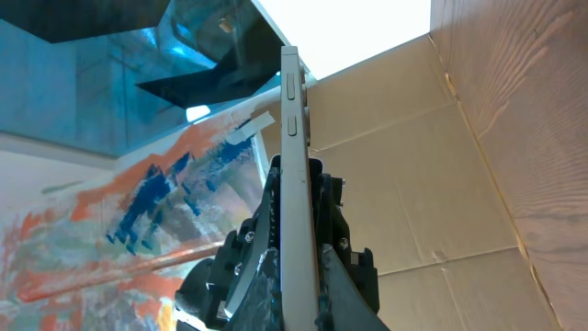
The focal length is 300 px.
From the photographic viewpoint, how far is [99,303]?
1.133 metres

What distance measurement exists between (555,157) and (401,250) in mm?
442

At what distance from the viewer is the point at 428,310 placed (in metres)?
0.730

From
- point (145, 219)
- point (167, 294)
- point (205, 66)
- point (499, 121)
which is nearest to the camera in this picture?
point (499, 121)

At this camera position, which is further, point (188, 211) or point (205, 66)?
point (188, 211)

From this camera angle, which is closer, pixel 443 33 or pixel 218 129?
pixel 443 33

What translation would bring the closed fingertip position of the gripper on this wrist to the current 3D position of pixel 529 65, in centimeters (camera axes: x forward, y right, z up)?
(29.1, 31.2, 16.4)

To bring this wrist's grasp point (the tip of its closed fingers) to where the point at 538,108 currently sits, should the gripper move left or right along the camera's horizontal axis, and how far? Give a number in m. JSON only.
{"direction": "right", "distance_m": 0.338}

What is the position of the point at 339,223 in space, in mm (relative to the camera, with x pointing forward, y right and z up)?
(162, 26, -32)

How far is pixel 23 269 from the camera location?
1317mm

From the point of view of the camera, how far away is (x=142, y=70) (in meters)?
0.827

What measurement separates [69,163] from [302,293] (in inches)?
51.74

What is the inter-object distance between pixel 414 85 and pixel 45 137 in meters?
1.223

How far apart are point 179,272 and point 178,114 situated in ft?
1.789

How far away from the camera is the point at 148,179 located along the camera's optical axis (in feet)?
3.663

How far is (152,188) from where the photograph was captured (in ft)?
3.609

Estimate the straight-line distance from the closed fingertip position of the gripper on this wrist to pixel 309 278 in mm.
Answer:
23

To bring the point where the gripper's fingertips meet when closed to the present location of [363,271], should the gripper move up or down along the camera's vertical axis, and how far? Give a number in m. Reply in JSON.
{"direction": "down", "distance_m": 0.033}

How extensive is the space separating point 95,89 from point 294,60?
3.091 ft

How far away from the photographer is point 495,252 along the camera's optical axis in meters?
0.693

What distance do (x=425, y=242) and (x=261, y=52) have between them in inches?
26.42

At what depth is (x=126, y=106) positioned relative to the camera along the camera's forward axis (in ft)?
3.150

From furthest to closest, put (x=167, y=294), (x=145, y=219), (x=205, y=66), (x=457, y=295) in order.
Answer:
(x=145, y=219) > (x=167, y=294) > (x=205, y=66) > (x=457, y=295)

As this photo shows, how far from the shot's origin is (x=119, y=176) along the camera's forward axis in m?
1.178

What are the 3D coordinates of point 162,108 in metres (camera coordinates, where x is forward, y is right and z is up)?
(1.003, -0.435, 0.187)

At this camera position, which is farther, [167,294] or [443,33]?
[167,294]

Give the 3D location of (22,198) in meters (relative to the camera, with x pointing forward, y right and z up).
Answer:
(1.309, -1.191, -0.150)
